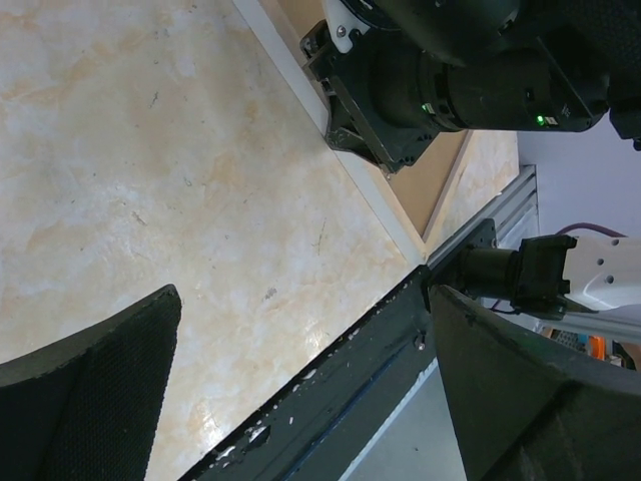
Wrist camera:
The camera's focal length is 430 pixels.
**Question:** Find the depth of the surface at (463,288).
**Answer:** 0.542 metres.

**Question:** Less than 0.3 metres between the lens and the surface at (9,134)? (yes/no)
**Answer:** Yes.

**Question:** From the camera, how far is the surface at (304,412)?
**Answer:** 0.364 metres.

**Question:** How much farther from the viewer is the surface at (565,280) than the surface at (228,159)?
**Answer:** 0.152 metres.

